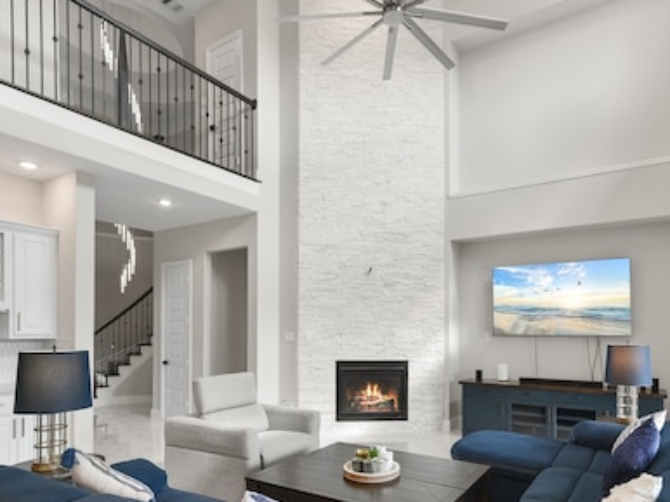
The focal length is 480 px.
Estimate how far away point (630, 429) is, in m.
2.695
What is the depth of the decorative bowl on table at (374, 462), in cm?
296.7
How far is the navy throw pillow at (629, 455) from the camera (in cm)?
235.5
